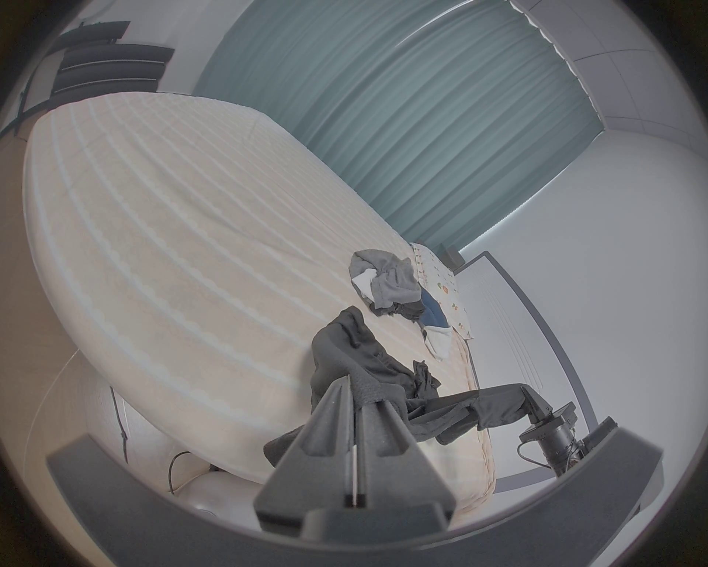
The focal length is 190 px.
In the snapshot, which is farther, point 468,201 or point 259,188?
point 468,201

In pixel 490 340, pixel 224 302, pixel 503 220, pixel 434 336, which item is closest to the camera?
pixel 224 302

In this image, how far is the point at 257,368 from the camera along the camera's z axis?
251 millimetres

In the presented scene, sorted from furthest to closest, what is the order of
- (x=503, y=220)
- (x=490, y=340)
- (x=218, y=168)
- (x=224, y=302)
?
(x=503, y=220) > (x=490, y=340) > (x=218, y=168) > (x=224, y=302)

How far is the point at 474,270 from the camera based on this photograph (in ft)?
4.300

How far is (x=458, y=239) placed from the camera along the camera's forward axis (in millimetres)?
1671

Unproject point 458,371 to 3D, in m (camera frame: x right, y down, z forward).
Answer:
(0.476, 0.401, 0.750)

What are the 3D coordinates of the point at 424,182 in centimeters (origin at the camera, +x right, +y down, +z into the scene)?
(59.0, -83.7, 142.2)

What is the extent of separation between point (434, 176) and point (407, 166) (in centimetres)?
23.4

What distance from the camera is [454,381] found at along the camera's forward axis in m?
0.667

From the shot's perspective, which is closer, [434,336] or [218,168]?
[218,168]

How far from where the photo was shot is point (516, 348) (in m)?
0.717

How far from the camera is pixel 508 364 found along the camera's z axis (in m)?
0.700

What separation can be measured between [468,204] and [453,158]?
16.55 inches

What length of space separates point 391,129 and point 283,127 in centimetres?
92.0

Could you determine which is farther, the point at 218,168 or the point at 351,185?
the point at 351,185

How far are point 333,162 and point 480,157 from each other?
1231 mm

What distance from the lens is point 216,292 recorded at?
0.873 feet

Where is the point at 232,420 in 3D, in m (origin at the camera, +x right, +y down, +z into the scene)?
(-0.154, 0.175, 0.186)

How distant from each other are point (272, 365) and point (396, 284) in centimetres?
39.1

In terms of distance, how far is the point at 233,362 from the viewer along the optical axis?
23.0cm

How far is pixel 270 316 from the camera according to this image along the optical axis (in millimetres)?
317

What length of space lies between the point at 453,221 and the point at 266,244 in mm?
1682
